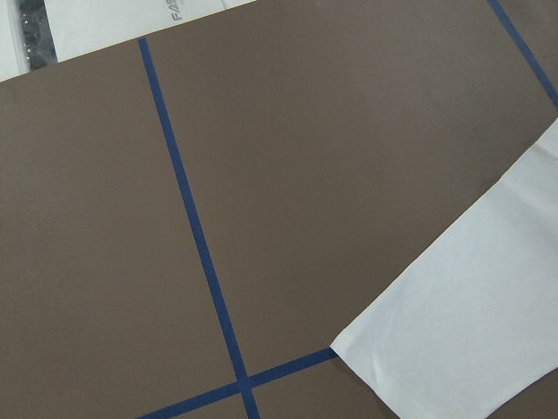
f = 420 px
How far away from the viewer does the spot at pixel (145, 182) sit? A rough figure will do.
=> About 43 cm
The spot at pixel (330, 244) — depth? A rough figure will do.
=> About 40 cm
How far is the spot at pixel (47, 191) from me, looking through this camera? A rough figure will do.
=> About 43 cm
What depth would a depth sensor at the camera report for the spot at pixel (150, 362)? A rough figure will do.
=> About 38 cm
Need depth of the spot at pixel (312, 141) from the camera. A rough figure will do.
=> About 44 cm
